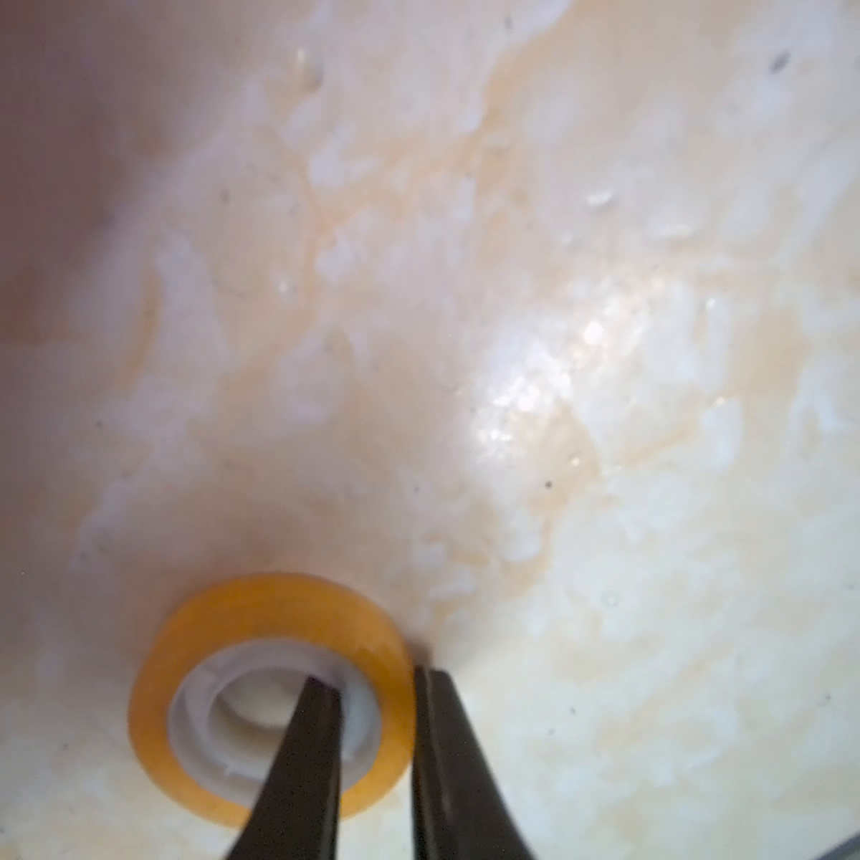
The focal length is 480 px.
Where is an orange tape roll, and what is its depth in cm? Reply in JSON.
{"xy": [274, 628], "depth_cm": 8.3}
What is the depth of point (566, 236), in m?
0.071
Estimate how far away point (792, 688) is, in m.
0.105
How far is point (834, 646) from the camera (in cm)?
10.2
